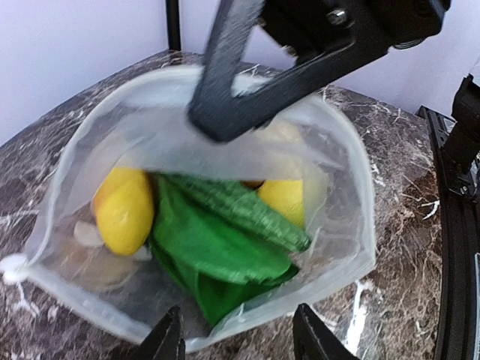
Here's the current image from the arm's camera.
Query: If the gripper moved sideways into the lemon at column 124, row 200, which side of the gripper, left or right, would trail behind the contact, as the camera sees it?
Result: Right
Query: Asked which side of the lemon at column 124, row 200 the long dark green toy cucumber at column 226, row 198 is on, which answer would be a lie, left or right?
Result: Left
